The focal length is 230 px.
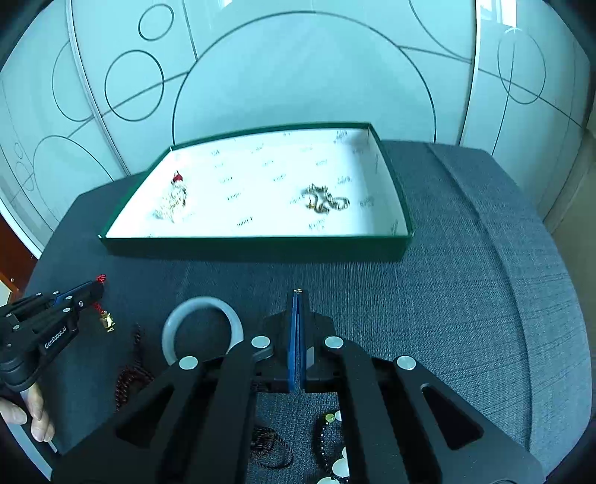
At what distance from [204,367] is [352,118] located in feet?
1.267

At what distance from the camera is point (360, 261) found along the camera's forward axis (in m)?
0.184

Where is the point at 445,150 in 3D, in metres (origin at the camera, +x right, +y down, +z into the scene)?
(0.238, -0.146, 0.293)

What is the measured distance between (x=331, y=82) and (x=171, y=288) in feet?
1.149

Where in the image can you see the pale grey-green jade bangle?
(178, 317)

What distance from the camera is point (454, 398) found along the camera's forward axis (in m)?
0.043

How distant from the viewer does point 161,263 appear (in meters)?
0.210

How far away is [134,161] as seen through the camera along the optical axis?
15.35 inches

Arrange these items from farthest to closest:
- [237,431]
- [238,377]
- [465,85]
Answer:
[465,85], [238,377], [237,431]

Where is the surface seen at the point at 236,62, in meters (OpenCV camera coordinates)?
(-0.095, -0.274, 0.263)

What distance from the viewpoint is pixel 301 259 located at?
0.618 ft

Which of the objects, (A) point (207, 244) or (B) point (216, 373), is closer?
(B) point (216, 373)

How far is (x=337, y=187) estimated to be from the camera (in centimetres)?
24.8

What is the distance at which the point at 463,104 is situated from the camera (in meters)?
0.279

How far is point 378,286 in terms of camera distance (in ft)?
0.555

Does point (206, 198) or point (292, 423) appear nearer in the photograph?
point (292, 423)

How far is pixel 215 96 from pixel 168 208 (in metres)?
0.205

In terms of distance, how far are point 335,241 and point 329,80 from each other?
27.7 cm
